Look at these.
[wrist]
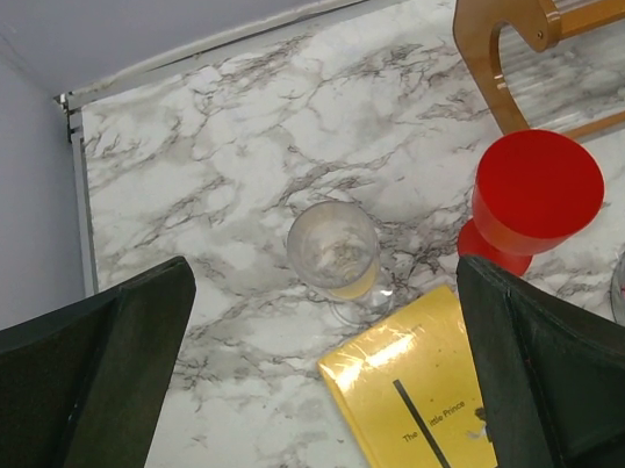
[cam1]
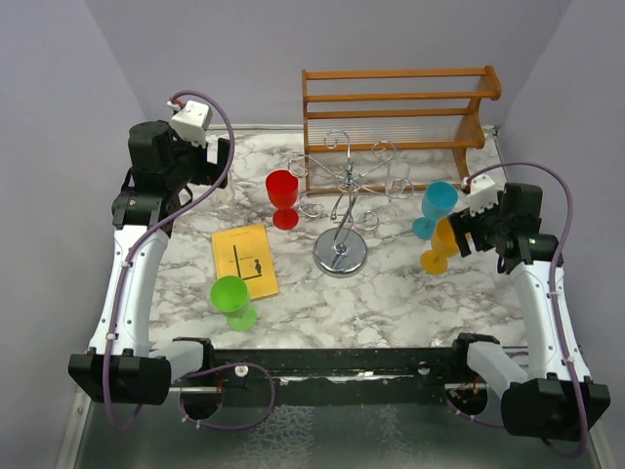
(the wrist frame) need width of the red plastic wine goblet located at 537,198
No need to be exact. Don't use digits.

Nine centimetres

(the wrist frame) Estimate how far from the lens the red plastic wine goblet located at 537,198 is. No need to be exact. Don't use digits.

Thirty-one centimetres

